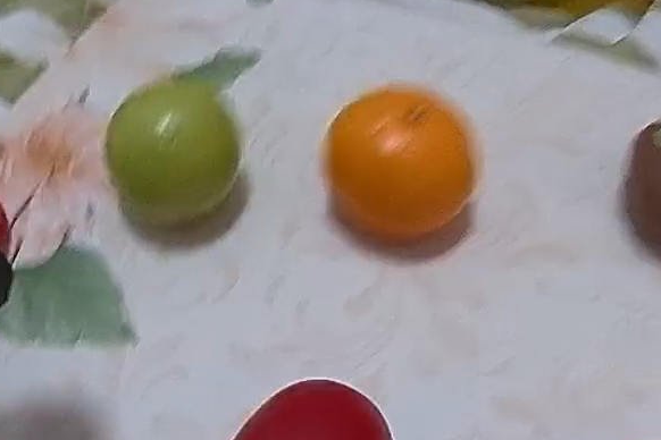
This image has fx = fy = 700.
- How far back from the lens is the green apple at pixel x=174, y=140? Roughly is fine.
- 0.25 m
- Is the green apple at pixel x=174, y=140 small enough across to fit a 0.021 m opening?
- no
